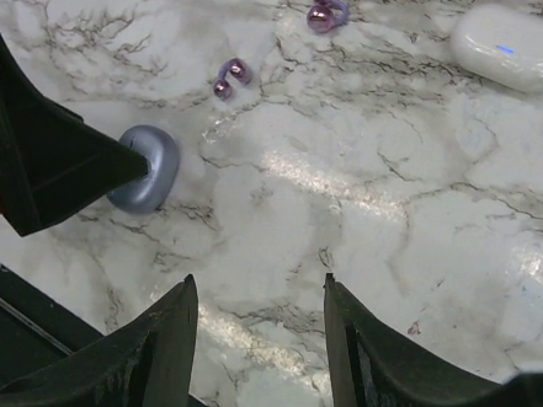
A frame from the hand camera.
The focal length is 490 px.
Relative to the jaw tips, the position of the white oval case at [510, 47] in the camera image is higher.
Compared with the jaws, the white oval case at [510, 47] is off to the right.
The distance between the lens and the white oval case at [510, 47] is 0.265 m.
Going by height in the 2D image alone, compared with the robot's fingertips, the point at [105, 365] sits lower.
